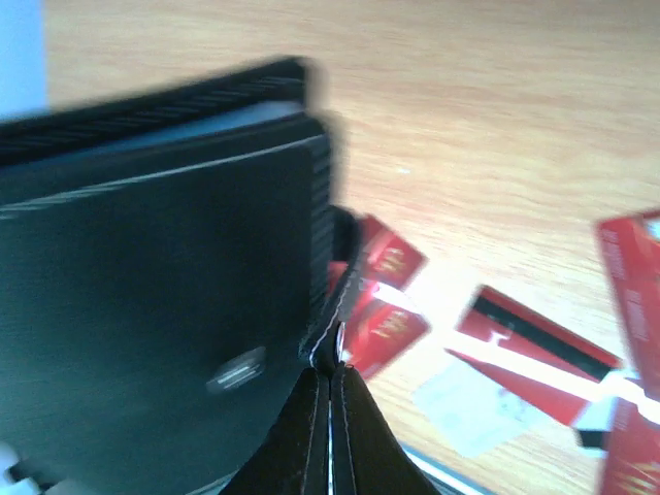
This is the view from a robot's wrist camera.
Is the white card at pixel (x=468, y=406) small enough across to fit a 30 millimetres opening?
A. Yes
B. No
B
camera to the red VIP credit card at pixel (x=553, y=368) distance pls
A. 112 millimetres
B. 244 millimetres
B
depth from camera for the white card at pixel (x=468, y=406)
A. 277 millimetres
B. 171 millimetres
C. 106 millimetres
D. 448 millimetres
A
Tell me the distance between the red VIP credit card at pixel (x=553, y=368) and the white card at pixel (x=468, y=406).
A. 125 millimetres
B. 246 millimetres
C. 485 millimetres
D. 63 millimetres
D
